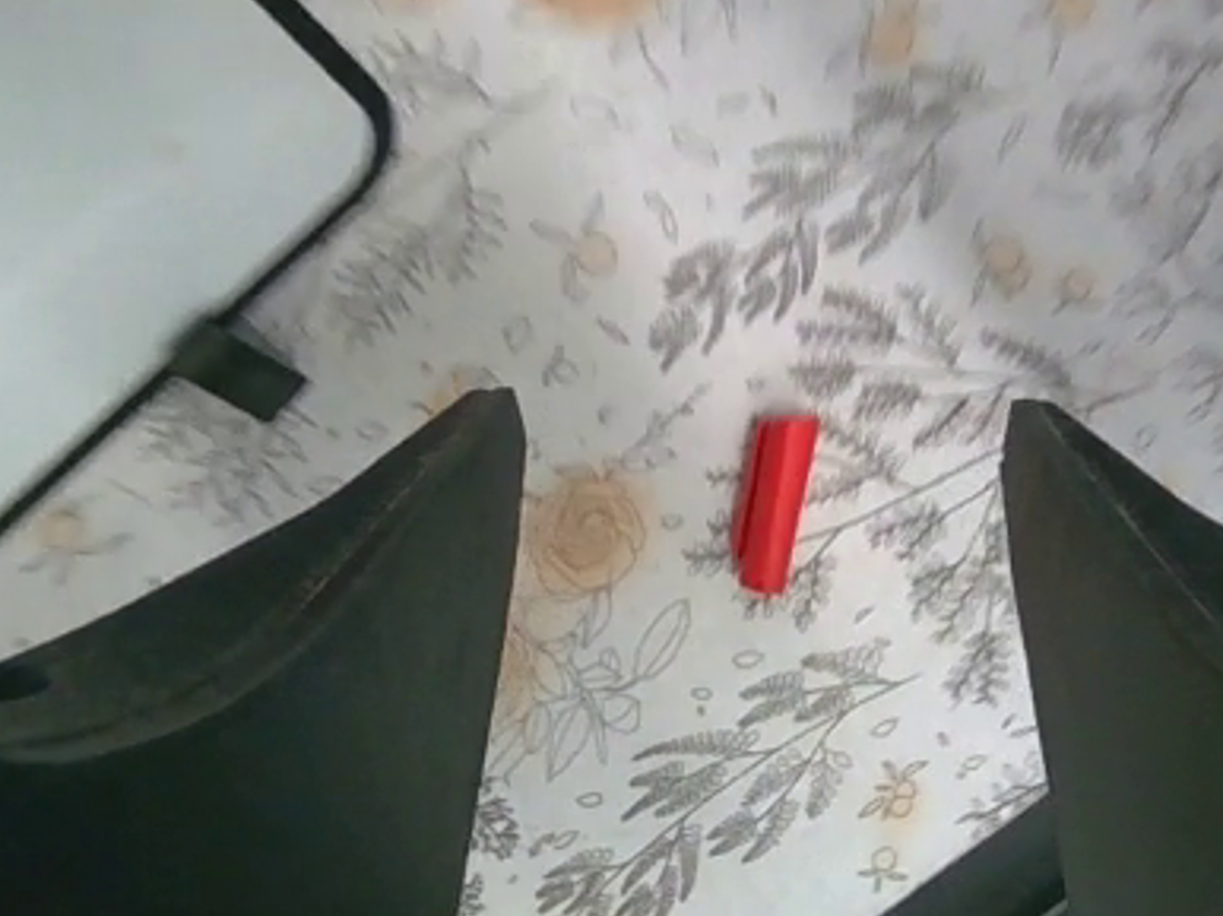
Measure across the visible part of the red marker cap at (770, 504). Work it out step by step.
Actual span: about 4.2 cm
Opposite edges: (753, 592), (789, 415)
Span in the image = sqrt((789 - 753)^2 + (592 - 415)^2) = 181 px
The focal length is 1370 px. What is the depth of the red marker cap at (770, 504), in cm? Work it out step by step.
Distance from the camera = focal length * actual span / span in the image = 1370 * 4.2 / 181 = 31.8 cm
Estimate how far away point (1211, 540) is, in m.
0.103
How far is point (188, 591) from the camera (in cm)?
9.2
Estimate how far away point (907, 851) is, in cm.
32.2
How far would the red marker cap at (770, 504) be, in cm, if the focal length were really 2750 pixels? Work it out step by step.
Distance from the camera = focal length * actual span / span in the image = 2750 * 4.2 / 181 = 63.8 cm
